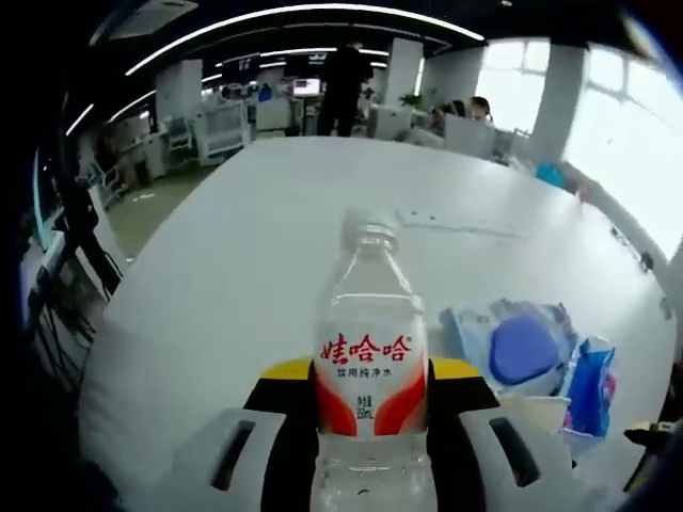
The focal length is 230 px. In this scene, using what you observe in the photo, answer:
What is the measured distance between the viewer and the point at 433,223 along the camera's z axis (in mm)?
365

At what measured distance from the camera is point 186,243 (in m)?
0.27

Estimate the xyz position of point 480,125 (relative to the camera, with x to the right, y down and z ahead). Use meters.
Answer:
(0.836, -0.990, 1.244)

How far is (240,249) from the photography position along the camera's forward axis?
0.897 ft

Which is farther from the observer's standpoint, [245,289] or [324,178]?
[324,178]

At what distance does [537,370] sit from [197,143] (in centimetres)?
338.1

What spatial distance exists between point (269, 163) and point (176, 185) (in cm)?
281.3

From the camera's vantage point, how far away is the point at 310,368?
9.0 cm

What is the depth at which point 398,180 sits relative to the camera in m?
0.49

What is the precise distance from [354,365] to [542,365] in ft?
0.77

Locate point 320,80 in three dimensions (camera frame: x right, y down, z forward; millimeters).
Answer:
(-582, -2446, 2255)

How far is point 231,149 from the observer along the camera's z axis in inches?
69.62

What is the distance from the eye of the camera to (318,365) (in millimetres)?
83

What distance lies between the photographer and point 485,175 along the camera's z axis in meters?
0.67

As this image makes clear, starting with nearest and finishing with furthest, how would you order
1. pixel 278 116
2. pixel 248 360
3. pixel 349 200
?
pixel 248 360 → pixel 349 200 → pixel 278 116

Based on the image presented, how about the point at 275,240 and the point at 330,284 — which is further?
the point at 275,240

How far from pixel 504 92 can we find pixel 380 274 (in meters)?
4.12
